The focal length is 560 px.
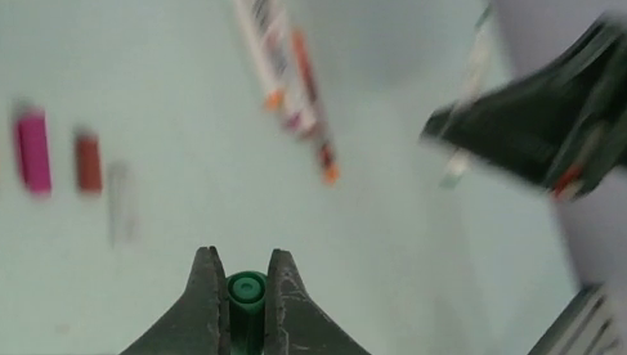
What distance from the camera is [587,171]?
12.95 inches

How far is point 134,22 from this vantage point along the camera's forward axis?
0.326 meters

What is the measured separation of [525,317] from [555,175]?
30.0 centimetres

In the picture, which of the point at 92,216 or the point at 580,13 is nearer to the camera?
the point at 92,216

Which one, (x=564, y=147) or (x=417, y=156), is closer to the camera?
(x=564, y=147)

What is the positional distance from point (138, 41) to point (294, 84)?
11.7cm

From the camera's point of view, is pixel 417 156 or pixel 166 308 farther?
pixel 417 156

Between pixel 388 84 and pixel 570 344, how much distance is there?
0.376 m

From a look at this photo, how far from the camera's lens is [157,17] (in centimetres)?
33.8

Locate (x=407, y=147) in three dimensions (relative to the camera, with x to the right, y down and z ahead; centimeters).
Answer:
(8.0, -2.6, 49.3)

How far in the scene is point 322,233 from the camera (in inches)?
15.99

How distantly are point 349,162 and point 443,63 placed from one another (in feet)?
0.590

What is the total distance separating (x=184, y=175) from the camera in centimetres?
33.3

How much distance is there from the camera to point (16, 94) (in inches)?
10.68

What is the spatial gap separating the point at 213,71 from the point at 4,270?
0.178 metres

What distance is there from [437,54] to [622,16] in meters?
0.217

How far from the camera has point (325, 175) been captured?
416mm

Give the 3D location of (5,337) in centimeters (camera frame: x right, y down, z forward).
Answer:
(-14.8, 7.7, 24.9)

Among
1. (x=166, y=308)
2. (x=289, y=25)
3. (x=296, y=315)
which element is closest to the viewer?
(x=296, y=315)

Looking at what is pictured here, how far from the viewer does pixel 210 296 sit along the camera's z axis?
10.3 cm

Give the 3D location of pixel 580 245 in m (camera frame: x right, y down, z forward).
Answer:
(0.328, 0.085, 0.717)

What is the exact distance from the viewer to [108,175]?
0.981ft

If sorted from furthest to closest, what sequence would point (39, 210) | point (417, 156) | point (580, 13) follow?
point (580, 13) > point (417, 156) > point (39, 210)
